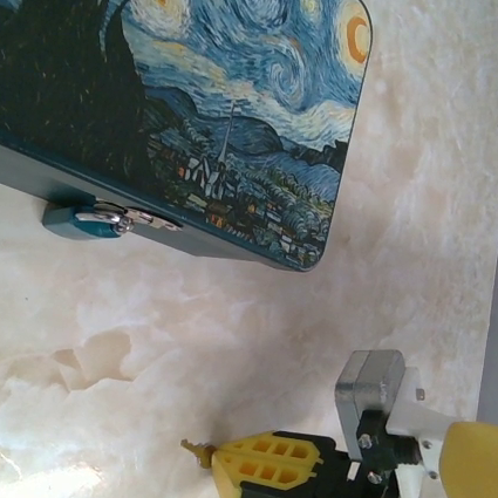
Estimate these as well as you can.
[request] How far should you strafe to line up with the painted box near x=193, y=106 (meters)?
[reply] left by 0.008 m
[request] What forward distance along the tool axis separates the fingertips from the painted box (meters)?
[reply] 0.090 m
[request] In the end effector frame, what up/down move lines me up with the painted box (meters)?
[reply] up by 0.055 m
